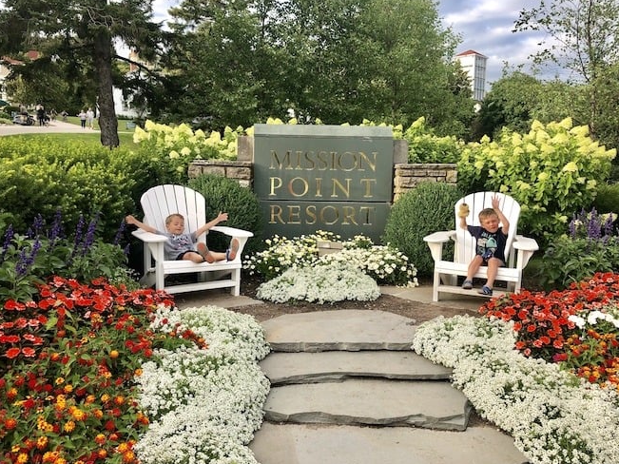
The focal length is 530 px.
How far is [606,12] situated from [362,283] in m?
8.20

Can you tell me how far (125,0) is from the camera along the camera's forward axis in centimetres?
1310

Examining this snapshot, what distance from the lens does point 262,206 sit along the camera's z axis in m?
5.41

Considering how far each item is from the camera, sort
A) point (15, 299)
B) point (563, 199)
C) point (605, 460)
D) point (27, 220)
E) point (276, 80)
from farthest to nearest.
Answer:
point (276, 80)
point (563, 199)
point (27, 220)
point (15, 299)
point (605, 460)

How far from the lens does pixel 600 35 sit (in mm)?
9550

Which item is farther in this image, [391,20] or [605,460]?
[391,20]

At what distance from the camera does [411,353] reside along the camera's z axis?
3180 millimetres

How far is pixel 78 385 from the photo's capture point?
227 centimetres

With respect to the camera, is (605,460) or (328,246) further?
(328,246)

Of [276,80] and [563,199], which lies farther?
[276,80]

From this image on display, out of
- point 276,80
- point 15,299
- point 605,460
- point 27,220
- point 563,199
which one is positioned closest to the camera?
point 605,460

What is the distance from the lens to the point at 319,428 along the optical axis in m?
2.52

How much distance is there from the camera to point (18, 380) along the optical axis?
7.31 ft

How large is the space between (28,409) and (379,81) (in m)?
12.5

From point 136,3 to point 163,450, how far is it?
13372 millimetres

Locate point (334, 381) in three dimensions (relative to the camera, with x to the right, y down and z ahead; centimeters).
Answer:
(14, 82, 289)

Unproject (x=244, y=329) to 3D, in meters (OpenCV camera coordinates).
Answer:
(-0.38, 0.58, 3.14)

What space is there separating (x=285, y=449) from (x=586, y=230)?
3556 millimetres

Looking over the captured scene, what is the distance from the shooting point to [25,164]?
379cm

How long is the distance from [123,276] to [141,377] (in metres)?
1.32

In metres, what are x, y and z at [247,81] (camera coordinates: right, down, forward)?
(-1.49, -3.63, 12.67)

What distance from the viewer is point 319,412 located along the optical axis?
2554 millimetres

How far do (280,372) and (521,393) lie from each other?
49.0 inches
